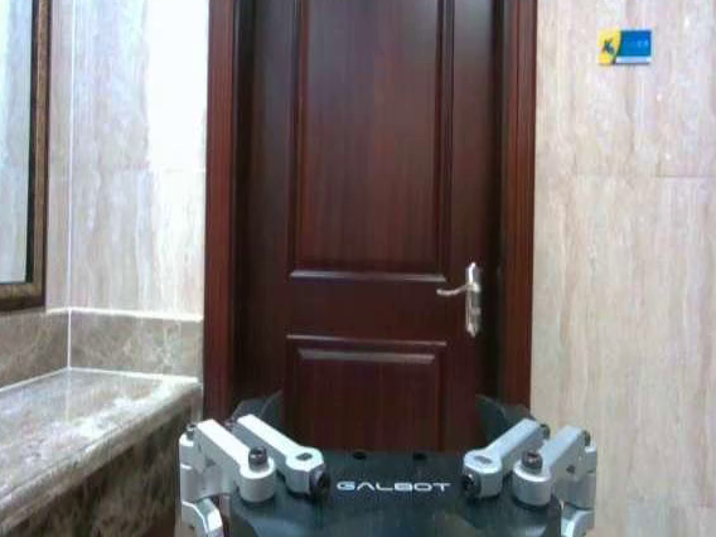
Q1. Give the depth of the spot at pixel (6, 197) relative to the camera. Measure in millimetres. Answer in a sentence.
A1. The distance between the lens and the spot at pixel (6, 197) is 1111 mm.

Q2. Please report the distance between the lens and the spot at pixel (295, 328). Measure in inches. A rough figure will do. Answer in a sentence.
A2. The spot at pixel (295, 328) appears at a camera distance of 46 in.

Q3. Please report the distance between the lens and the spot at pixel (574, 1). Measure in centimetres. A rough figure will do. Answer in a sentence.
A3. Looking through the camera, the spot at pixel (574, 1) is about 103 cm away.

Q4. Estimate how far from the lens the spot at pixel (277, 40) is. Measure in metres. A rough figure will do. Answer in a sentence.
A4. The camera is separated from the spot at pixel (277, 40) by 1.18 m.

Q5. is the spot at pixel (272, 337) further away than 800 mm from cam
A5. Yep

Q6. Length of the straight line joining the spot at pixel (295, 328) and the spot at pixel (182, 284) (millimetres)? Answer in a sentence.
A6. The straight-line distance between the spot at pixel (295, 328) and the spot at pixel (182, 284) is 315 mm.

